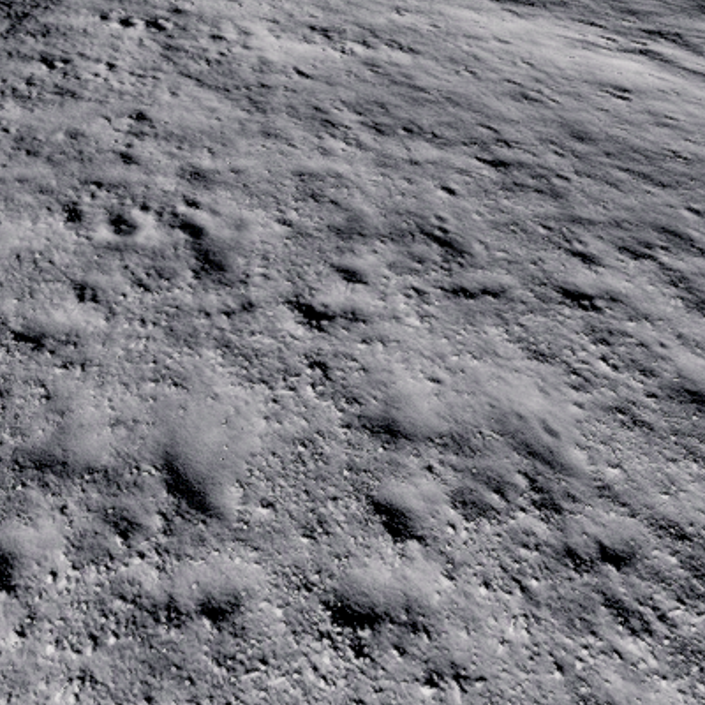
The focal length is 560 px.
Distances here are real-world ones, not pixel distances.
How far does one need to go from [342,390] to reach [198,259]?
3.60 m

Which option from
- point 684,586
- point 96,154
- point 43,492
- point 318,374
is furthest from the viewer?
point 96,154

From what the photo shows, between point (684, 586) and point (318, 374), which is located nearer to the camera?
point (684, 586)

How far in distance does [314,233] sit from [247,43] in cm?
987

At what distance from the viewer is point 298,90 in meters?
13.8

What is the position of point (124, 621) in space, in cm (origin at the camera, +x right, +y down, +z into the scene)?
(-217, 251, 577)

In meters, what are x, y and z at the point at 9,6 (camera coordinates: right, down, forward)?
(-11.69, -11.81, 17.84)

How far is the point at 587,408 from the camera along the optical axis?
24.7 feet

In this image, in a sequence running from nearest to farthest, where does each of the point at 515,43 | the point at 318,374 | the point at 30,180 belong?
the point at 318,374 < the point at 30,180 < the point at 515,43

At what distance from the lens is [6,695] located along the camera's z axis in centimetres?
537

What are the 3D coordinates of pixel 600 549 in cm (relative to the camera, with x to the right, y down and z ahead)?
(264, 204, 633)

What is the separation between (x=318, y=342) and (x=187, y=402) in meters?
1.95

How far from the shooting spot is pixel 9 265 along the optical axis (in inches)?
358

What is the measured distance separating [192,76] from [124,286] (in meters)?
8.39

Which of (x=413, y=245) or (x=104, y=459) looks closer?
(x=104, y=459)

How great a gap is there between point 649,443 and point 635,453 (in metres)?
0.28

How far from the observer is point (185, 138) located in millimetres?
12029

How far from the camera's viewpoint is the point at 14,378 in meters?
7.61

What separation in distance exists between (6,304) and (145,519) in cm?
443

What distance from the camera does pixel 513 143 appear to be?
40.1 ft

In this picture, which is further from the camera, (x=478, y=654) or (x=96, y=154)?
(x=96, y=154)

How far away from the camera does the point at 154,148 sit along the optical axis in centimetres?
1169

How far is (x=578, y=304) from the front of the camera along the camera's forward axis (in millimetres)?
8813
